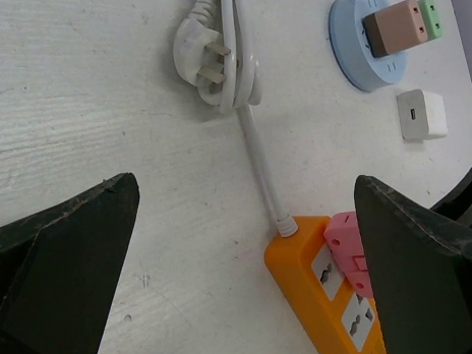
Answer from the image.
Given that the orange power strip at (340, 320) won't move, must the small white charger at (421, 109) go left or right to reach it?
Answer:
left
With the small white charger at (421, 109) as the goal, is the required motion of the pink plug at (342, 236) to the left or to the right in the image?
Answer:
right
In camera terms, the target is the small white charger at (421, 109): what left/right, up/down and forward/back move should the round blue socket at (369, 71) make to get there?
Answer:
right: 0.077 metres, down: 0.030 metres, forward: 0.069 metres
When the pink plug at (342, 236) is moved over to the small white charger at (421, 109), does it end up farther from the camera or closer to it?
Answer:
farther
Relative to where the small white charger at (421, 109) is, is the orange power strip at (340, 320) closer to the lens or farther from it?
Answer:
closer
